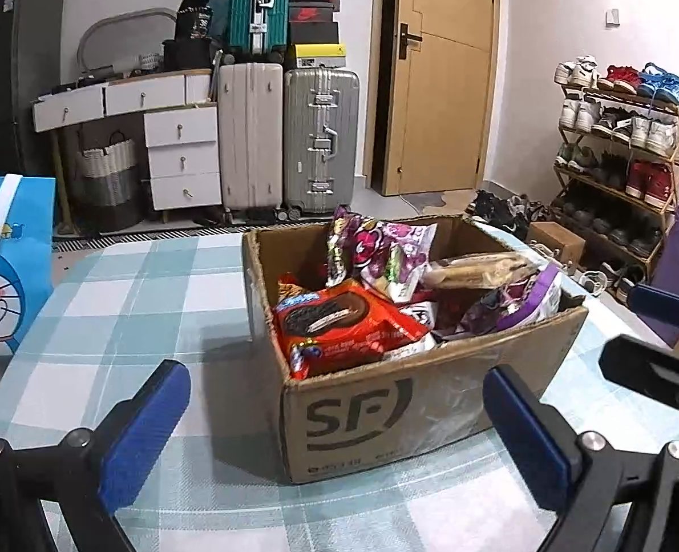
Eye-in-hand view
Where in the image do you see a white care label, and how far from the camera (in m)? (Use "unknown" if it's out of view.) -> unknown
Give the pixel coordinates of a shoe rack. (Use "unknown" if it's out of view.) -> (x=621, y=156)
